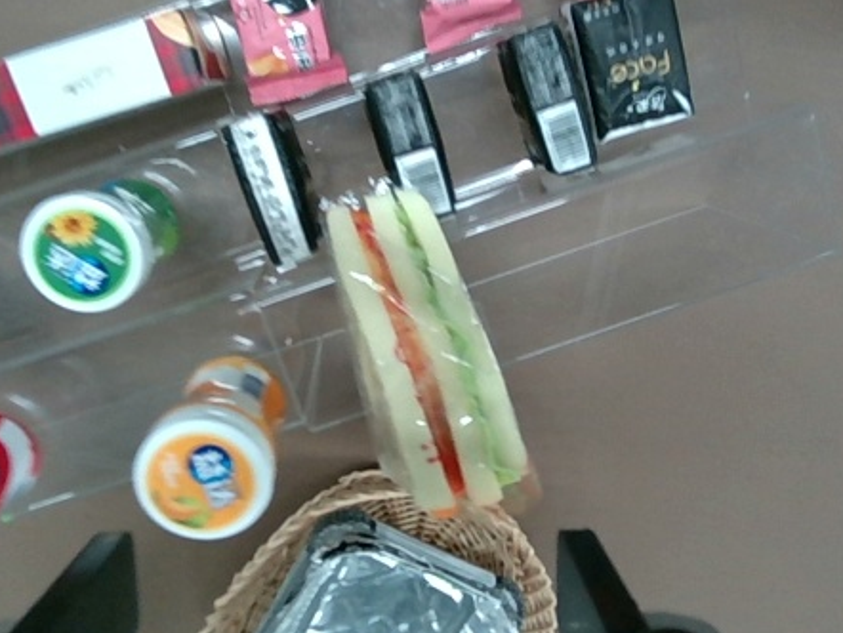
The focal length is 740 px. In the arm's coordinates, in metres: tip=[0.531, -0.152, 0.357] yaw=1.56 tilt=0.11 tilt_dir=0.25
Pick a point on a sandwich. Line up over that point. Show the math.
Sandwich: at (428, 347)
Going straight down, the gripper lands at: (367, 325)
Offset right in the image: about 0.025 m
Offset up in the image: about -0.008 m
Image right, in the arm's axes = (cos(yaw), sin(yaw)) = (cos(1.56), sin(1.56)) = (0.011, 1.000)
Image up, in the arm's axes = (-sin(yaw), cos(yaw)) = (-1.000, 0.011)
Move = offset right * image right + offset up * image up = 0.025 * (0.011, 1.000) + (-0.008) * (-1.000, 0.011) = (0.008, 0.025) m
New position = tip + move = (0.531, -0.152) + (0.008, 0.025) = (0.539, -0.127) m
Length of the move = sqrt(0.008^2 + 0.025^2) = 0.026 m
Lined up to begin with (within 0.02 m)? 0.026 >= 0.02, so no
